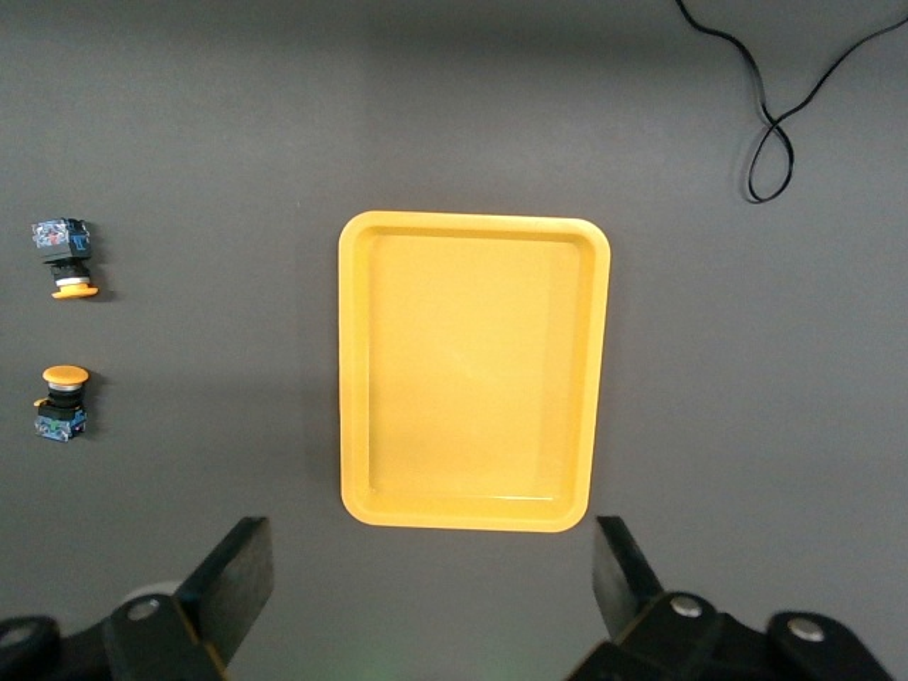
I'm curious how wide the yellow tray is. Roughly is fine. Write numbers in words.
Answer: twenty-six centimetres
How far does the yellow tray lie from the point of view of this shot? Roughly is fine. Write numbers in words.
Answer: fifty-seven centimetres
